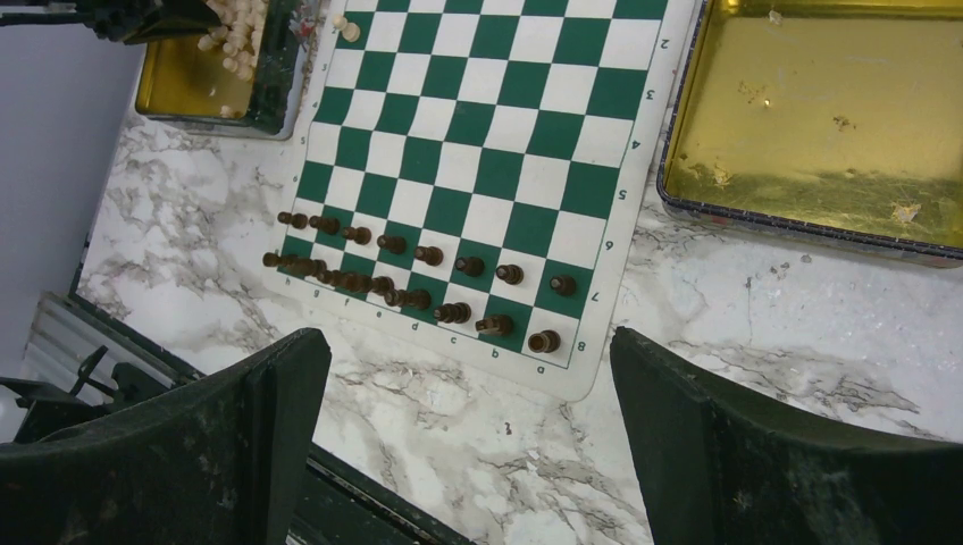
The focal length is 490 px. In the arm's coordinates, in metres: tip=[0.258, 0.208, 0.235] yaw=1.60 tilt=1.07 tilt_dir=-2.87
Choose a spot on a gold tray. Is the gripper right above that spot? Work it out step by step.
Gold tray: pixel (817, 141)
Going straight down, the gripper lands at: (604, 342)
Gap right in the picture ≈ 0.139 m
Gap up in the picture ≈ 0.120 m
Picture right, in the arm's axes = (cos(yaw), sin(yaw)) = (cos(1.60), sin(1.60)) = (-0.029, 1.000)
Picture up, in the arm's axes = (-sin(yaw), cos(yaw)) = (-1.000, -0.029)
Move = gap right × picture right + gap up × picture up = 0.139 × (-0.029, 1.000) + 0.120 × (-1.000, -0.029) = (-0.124, 0.136) m
New position = tip + move = (0.258, 0.208) + (-0.124, 0.136) = (0.134, 0.344) m
Distance to move = √((-0.124)² + 0.136²) = 0.184 m
Lined up (within 0.02 m)? 0.184 ≥ 0.02, so no
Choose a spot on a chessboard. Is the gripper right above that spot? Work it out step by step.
Chessboard: pixel (486, 102)
Going straight down, the gripper lands at: (604, 342)
Gap right in the picture ≈ -0.082 m
Gap up in the picture ≈ 0.193 m
Picture right, in the arm's axes = (cos(yaw), sin(yaw)) = (cos(1.60), sin(1.60)) = (-0.029, 1.000)
Picture up, in the arm's axes = (-sin(yaw), cos(yaw)) = (-1.000, -0.029)
Move = gap right × picture right + gap up × picture up = -0.082 × (-0.029, 1.000) + 0.193 × (-1.000, -0.029) = (-0.191, -0.088) m
New position = tip + move = (0.258, 0.208) + (-0.191, -0.088) = (0.067, 0.120) m
Distance to move = √((-0.191)² + (-0.088)²) = 0.210 m
Lined up (within 0.02 m)? 0.210 ≥ 0.02, so no
